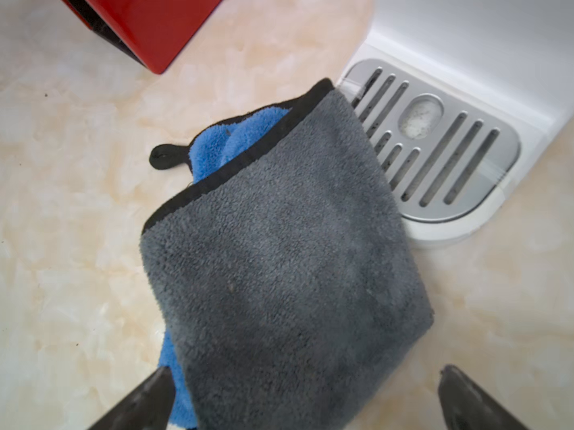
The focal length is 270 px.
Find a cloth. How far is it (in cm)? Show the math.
Pixel: (284, 259)
Opposite edges: (165, 334), (406, 237)
Apparent span = sqrt((406 - 165)^2 + (334 - 237)^2) = 260 px
True span ≈ 11.9 cm
Depth = focal length * true span / apparent span = 270 * 11.9 / 260 = 12.4 cm
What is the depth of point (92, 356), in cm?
18.0
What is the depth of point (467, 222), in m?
0.137
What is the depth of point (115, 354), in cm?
17.8
